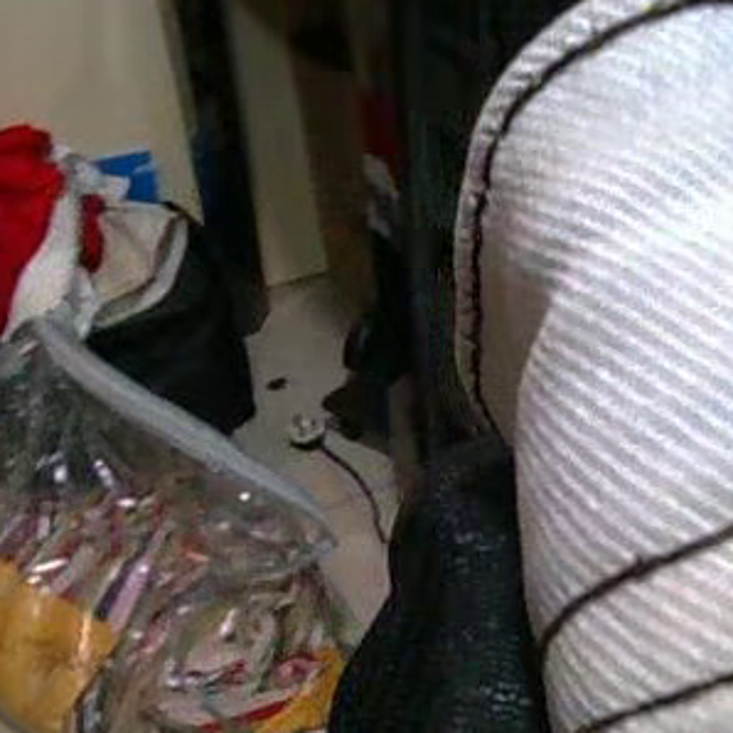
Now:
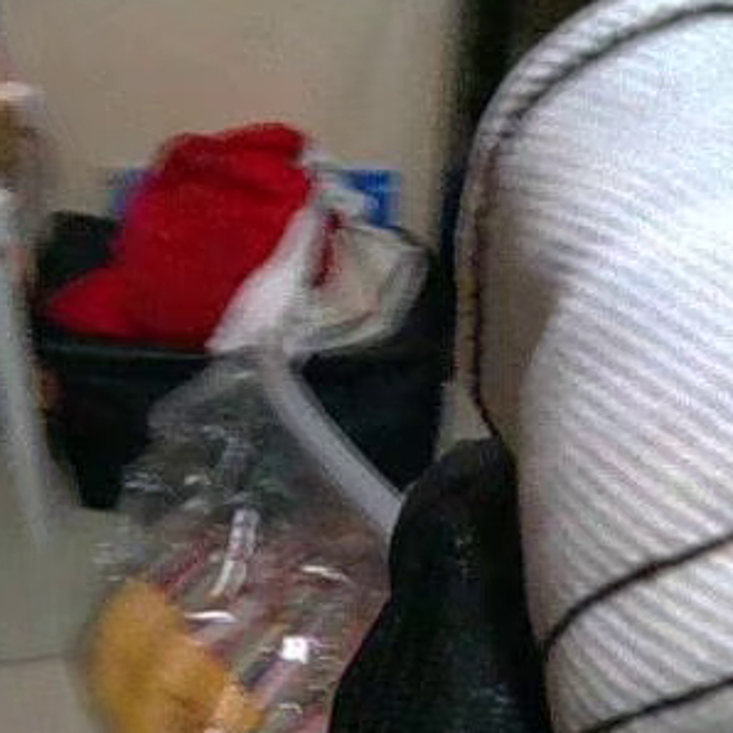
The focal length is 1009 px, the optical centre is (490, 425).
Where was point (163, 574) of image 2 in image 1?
[6, 548]
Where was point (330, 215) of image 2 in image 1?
[94, 200]
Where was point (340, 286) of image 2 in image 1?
[117, 262]
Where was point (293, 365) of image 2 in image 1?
[88, 340]
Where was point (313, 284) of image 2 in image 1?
[90, 264]
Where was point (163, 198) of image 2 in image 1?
out of view
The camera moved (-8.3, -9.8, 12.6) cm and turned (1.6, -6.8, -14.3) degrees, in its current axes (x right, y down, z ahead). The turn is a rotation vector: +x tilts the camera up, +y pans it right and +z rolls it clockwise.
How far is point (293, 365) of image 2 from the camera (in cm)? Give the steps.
Same point in image 1: (88, 340)
Lens distortion: small
Corrected for the turn = (88, 340) rotated by (-1.6, 6.8, 14.3) degrees = (249, 292)
Disparity in y = 292 - 365 = -73 px
Pixels from centre = 292 - 425 = -133 px
Depth = (focal length * move down - pixels from centre * move ahead) / disparity = (1009 * (-9.8) - (-133) * 12.6) / (-73) = (-9888.2 - (-1675.8)) / (-73) = -8212.4 / (-73) = 112.5 cm
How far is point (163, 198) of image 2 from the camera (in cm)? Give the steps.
Same point in image 1: out of view, so can't triangulate
Depth ~ 112.6 cm
